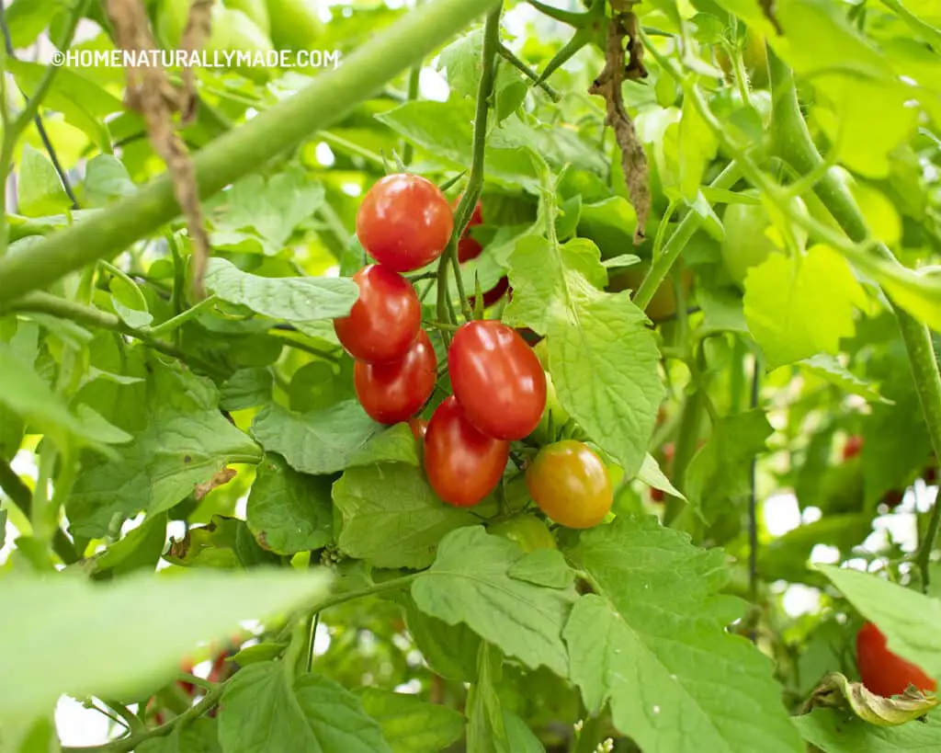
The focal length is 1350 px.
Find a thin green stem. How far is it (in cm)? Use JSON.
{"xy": [678, 241], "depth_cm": 40.3}
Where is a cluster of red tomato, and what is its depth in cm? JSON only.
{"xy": [472, 365], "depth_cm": 38.2}
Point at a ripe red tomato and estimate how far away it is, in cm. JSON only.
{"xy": [497, 380], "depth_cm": 37.7}
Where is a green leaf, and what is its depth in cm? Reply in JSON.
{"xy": [589, 345], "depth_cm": 37.5}
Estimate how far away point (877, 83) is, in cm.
29.2
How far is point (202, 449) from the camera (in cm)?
40.5
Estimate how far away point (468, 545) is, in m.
0.370
